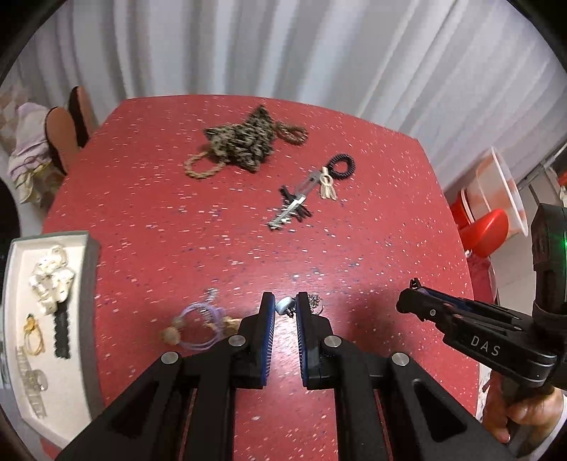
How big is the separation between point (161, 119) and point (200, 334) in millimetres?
377

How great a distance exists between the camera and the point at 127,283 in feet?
0.645

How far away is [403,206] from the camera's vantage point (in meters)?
0.334

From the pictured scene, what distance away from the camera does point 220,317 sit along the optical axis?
0.205 metres

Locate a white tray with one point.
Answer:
(89, 270)

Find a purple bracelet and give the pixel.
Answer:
[204,325]

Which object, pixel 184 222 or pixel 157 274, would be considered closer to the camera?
pixel 157 274

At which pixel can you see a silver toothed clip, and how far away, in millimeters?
(289, 211), 269 millimeters

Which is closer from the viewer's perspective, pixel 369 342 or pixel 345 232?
pixel 369 342

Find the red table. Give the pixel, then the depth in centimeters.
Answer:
(372, 213), 30.8 centimeters

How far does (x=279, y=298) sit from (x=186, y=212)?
0.152m

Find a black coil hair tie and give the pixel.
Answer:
[341, 166]

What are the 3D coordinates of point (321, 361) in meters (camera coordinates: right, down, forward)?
(0.013, 0.042, 0.070)

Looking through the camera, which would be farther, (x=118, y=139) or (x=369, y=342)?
(x=118, y=139)

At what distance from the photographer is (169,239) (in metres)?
0.230

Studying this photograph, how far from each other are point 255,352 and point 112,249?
9.67 inches

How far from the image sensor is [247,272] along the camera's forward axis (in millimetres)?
233

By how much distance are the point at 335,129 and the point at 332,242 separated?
255mm

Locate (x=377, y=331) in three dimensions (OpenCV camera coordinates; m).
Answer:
(0.110, 0.107, 0.233)

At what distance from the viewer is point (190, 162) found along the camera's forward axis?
275 millimetres

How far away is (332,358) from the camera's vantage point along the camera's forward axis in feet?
0.231

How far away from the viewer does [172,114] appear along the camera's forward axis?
1.070ft
